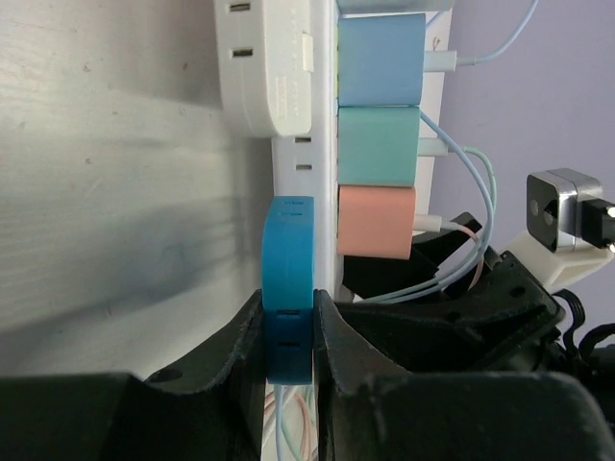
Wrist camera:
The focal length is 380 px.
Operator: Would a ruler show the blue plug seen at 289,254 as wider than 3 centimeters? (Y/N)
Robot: N.
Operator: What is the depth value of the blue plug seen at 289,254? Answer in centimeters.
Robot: 12.2 centimeters.
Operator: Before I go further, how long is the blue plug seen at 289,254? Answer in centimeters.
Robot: 6.9 centimeters.
